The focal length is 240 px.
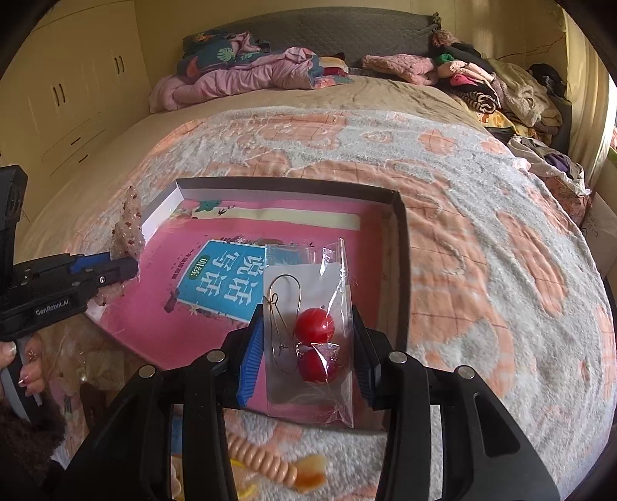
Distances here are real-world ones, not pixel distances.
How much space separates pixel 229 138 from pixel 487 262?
0.54 meters

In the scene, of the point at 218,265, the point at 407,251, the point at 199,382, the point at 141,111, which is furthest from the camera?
the point at 141,111

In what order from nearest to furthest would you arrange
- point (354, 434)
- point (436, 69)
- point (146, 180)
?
point (354, 434)
point (146, 180)
point (436, 69)

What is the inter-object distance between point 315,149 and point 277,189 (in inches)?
6.70

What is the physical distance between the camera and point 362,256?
22.4 cm

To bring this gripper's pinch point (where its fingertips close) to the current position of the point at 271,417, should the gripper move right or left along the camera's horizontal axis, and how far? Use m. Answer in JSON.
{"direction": "left", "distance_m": 0.025}

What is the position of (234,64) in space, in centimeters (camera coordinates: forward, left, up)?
(93.8, 39.1, 102.2)

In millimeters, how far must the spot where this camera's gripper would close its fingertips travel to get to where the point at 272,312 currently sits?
27

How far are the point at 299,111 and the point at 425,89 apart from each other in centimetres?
81.8

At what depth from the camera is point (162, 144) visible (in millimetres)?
533

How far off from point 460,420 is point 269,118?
638 millimetres

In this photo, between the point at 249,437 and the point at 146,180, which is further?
the point at 146,180

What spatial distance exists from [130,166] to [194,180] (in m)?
0.44

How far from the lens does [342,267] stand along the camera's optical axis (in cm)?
12.1

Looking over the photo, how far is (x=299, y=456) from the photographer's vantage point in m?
0.12

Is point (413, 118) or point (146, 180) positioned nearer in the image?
point (146, 180)

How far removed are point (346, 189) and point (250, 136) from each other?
12.97 inches

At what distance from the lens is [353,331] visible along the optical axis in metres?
0.10

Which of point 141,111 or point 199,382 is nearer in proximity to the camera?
point 199,382

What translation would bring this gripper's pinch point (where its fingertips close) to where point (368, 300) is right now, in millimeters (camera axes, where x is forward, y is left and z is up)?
(63, -51, -3)

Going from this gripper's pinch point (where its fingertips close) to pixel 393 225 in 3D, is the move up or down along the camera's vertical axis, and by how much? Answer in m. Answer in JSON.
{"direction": "up", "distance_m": 0.065}

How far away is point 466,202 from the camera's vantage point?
0.27 m

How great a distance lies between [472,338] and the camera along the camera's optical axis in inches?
5.98

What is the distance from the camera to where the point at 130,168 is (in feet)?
1.59

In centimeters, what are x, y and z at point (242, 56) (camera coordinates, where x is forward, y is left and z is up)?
(93.2, 35.3, 108.6)

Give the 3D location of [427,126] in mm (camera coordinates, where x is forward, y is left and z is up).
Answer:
(475, -301, 316)

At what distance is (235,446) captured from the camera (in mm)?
118
